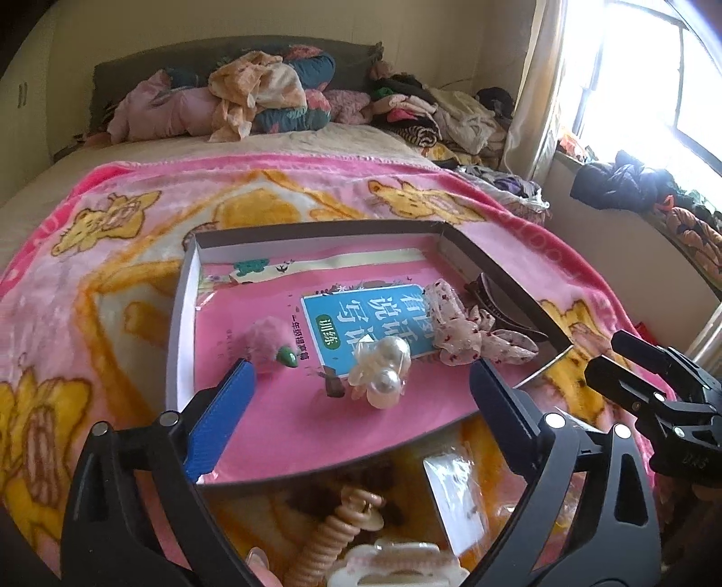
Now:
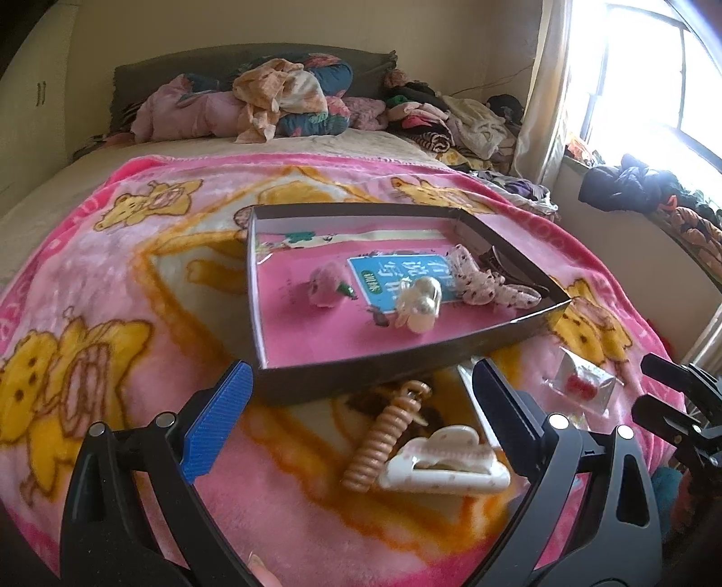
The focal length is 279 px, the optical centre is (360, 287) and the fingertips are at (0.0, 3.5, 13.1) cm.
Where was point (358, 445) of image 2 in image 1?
[300, 549]
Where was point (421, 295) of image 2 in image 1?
[383, 364]
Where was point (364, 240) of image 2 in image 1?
[326, 269]
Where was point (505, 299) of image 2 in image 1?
[493, 353]
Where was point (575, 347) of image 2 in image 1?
[572, 396]
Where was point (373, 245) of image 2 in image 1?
[336, 275]
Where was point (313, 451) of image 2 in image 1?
[250, 549]
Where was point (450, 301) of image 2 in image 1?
[424, 354]
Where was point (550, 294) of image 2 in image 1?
[549, 338]
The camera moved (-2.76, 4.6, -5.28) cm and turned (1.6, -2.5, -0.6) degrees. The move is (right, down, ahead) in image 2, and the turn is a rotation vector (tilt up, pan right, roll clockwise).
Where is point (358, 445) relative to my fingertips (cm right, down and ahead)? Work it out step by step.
In image 1: (300, 549)
Lens distortion: too large to triangulate
Estimated depth ≈ 14.7 cm
Right of the camera ≈ -0.1 cm
Down from the camera ≈ 9.4 cm
Offset = (right, down, depth) - fingertips = (-0.1, 9.4, 14.7) - (0.0, 3.5, 13.1) = (-0.1, 5.9, 1.6) cm
Between the fingers? no
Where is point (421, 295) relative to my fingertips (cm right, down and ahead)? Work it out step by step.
In image 1: (383, 364)
Lens distortion: small
Without the rotation = (383, 364) rotated by (-1.6, 2.5, 0.6) degrees = (395, 373)
Disparity in y = 373 - 295 = 78 px
Pixels from centre = 373 - 287 = 86 px
Depth = (focal length * move down - pixels from centre * move ahead) / disparity = (279 * 4.6 - 86 * (-5.28)) / 78 = (1283.4 - (-454.08)) / 78 = 1737.48 / 78 = 22.3 cm
Right of the camera ≈ 5.0 cm
Down from the camera ≈ 0.7 cm
Offset = (right, down, depth) - fingertips = (5.0, 0.7, 22.3) - (0.0, 3.5, 13.1) = (5.0, -2.8, 9.2) cm
Between the fingers? no
